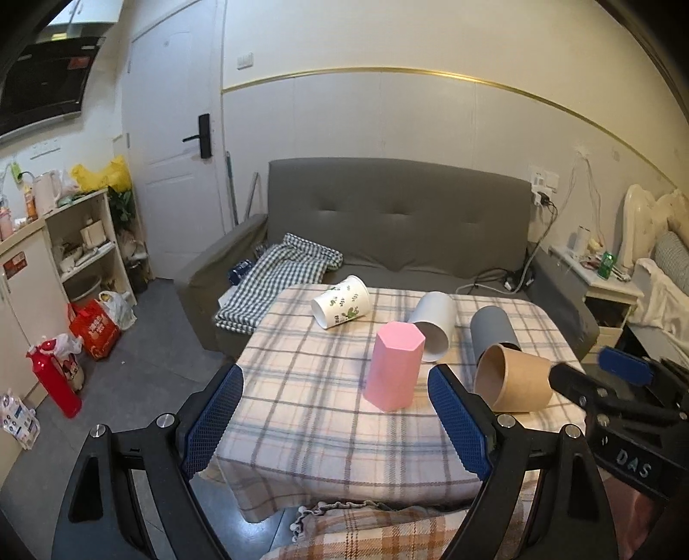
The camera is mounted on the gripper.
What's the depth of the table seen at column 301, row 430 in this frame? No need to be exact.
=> The depth is 27 centimeters.
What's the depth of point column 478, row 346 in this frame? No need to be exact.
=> The depth is 33 centimeters.
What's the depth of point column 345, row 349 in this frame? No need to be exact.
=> The depth is 39 centimeters.
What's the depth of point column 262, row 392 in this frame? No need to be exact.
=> The depth is 32 centimeters.
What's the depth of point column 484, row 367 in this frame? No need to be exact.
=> The depth is 31 centimeters.
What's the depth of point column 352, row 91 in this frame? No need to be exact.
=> The depth is 88 centimeters.
